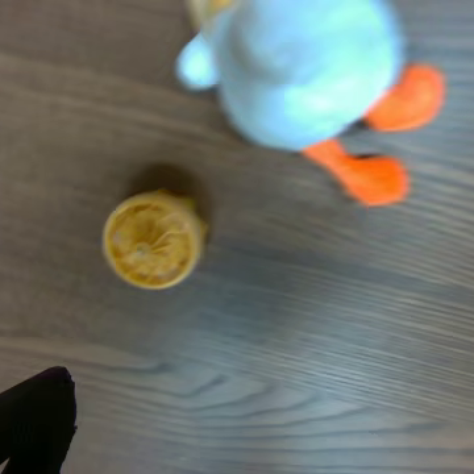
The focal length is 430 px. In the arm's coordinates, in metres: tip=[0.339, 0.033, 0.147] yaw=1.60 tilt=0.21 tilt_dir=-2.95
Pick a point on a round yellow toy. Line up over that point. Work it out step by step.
Round yellow toy: at (154, 231)
Spot straight below the gripper: (294, 231)
Error right in the picture ≈ -0.072 m
Error up in the picture ≈ 0.005 m
Picture right, in the arm's axes = (cos(yaw), sin(yaw)) = (cos(1.60), sin(1.60)) = (-0.029, 1.000)
Picture up, in the arm's axes = (-sin(yaw), cos(yaw)) = (-1.000, -0.029)
Move = error right * picture right + error up * picture up = -0.072 * (-0.029, 1.000) + 0.005 * (-1.000, -0.029) = (-0.003, -0.072) m
Target = tip + move = (0.339, 0.033) + (-0.003, -0.072) = (0.336, -0.039) m
Length of the move = sqrt((-0.003)^2 + (-0.072)^2) = 0.072 m
Lined up before moving (within 0.02 m)? 0.072 >= 0.02, so no
